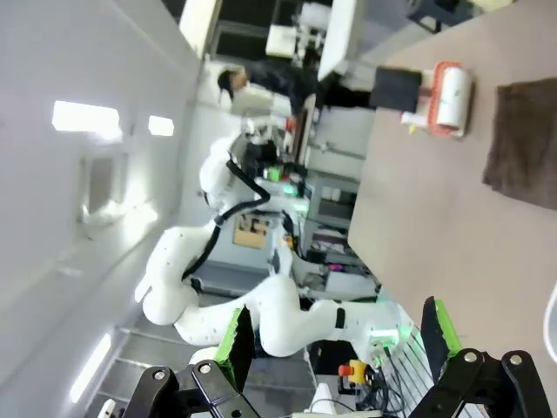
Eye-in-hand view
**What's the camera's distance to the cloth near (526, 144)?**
0.308 meters

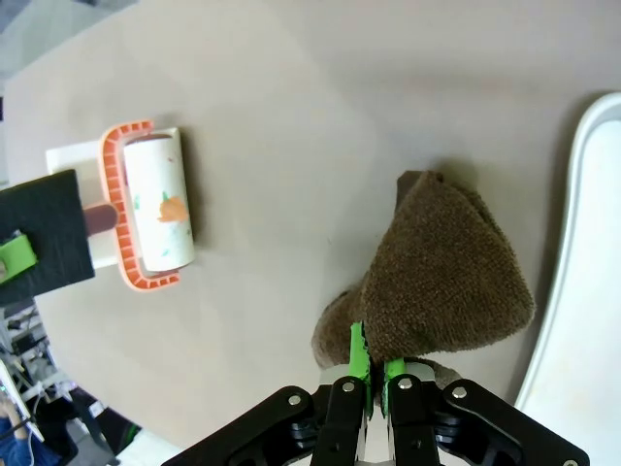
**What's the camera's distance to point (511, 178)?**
0.193 meters

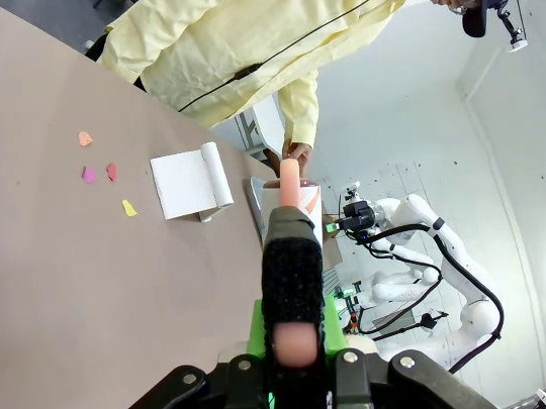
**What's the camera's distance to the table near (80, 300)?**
0.330 meters

